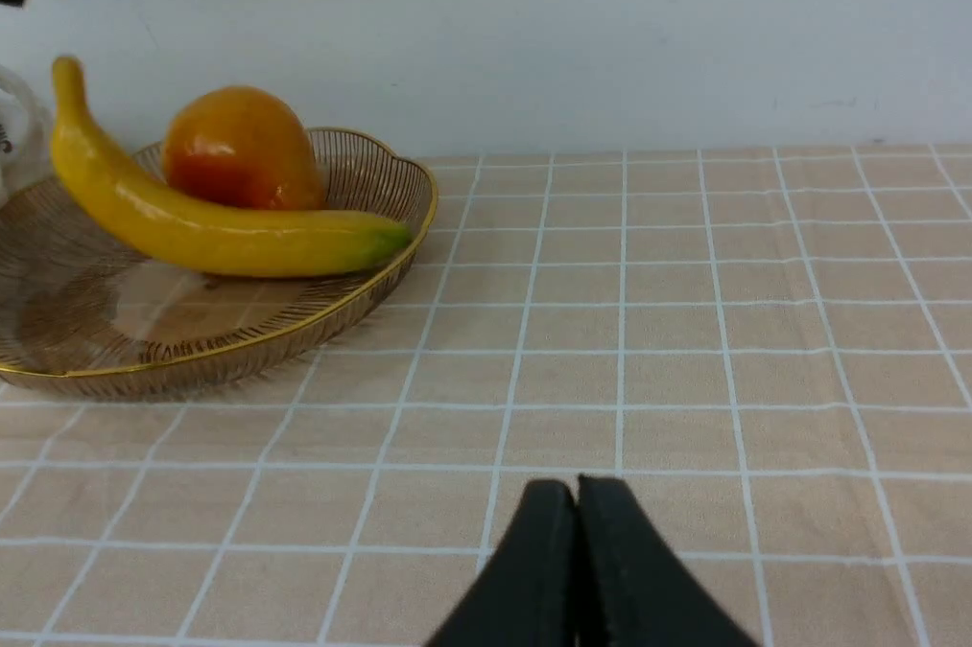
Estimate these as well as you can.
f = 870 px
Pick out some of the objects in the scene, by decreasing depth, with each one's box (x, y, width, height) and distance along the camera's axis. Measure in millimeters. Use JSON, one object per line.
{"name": "orange fruit", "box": [162, 85, 165, 125], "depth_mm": 459}
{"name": "yellow banana", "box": [50, 57, 363, 221], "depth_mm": 409}

